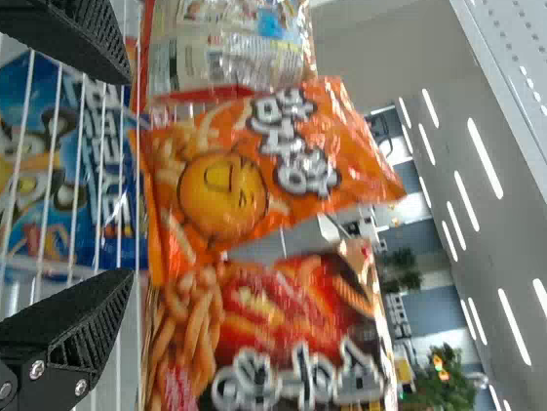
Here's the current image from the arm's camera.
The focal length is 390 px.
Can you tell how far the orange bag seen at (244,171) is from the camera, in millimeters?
Roughly 333 mm.

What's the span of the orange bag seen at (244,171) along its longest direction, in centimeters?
Roughly 21.3 cm.

